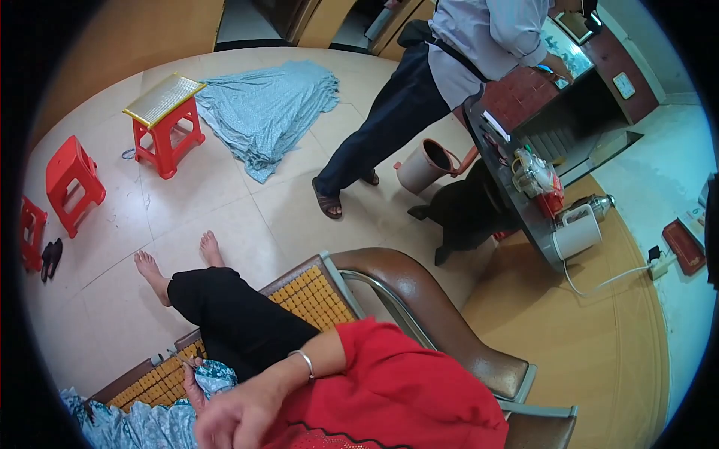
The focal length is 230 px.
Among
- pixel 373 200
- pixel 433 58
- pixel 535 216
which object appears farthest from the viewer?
pixel 373 200

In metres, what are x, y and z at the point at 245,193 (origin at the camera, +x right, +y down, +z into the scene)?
(-0.586, -0.178, 0.936)

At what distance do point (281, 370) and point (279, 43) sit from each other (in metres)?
2.504

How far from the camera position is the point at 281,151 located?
1099 mm

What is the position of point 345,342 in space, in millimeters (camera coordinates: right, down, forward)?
(-39, 160, 303)

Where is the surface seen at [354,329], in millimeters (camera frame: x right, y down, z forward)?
(-27, 147, 323)

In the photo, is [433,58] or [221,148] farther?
[221,148]

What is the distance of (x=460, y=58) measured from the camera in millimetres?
500

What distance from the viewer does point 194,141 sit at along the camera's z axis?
83.9cm

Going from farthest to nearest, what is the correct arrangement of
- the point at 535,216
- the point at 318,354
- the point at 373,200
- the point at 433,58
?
the point at 373,200, the point at 535,216, the point at 433,58, the point at 318,354

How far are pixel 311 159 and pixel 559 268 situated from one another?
4.715ft

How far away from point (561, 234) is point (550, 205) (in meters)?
0.168

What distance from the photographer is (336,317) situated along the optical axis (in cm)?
60.4

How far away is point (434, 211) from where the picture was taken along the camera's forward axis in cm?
136.0

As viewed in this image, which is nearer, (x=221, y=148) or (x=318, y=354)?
(x=318, y=354)

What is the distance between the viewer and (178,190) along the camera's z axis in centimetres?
75.9

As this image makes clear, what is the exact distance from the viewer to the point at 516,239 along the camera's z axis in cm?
193.9

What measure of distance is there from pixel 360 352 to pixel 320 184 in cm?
94.9

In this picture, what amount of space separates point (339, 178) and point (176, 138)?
0.965 m

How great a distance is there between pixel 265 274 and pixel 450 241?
3.664 ft

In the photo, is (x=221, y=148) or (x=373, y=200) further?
(x=373, y=200)

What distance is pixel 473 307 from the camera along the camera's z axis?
1.409 meters

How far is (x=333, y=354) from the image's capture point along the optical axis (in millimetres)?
275
